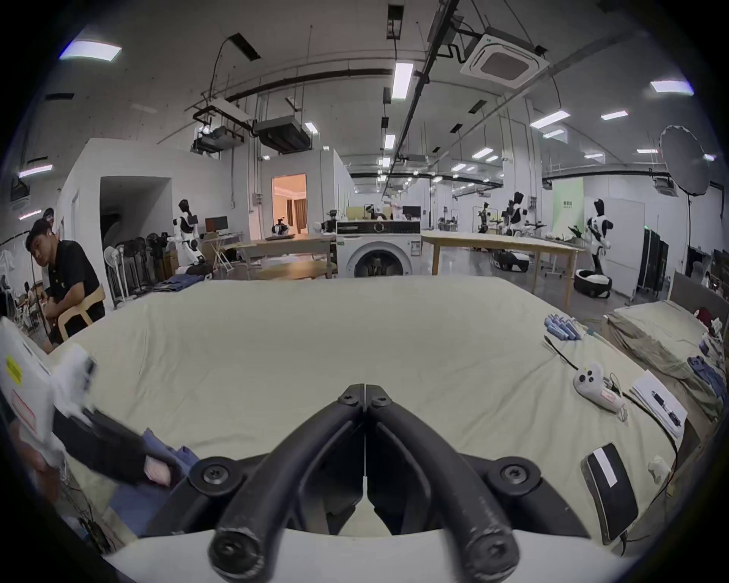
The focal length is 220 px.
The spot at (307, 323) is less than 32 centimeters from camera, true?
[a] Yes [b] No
b
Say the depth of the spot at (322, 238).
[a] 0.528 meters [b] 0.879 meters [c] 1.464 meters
c
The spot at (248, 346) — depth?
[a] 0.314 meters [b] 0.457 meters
b
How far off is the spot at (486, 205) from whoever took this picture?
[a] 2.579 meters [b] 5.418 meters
b
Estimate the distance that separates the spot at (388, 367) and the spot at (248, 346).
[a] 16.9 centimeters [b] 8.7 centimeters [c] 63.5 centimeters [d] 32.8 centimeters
d
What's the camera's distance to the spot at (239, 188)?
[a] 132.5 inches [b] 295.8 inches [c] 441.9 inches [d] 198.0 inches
d
